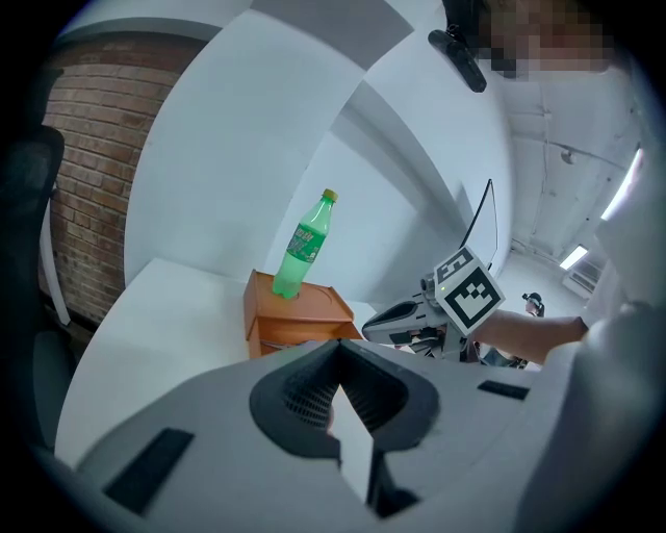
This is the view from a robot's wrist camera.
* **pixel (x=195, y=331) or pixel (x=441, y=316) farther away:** Pixel (x=195, y=331).
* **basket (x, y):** Can't see any basket.
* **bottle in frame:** Yes.
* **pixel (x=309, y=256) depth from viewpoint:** 300 mm.
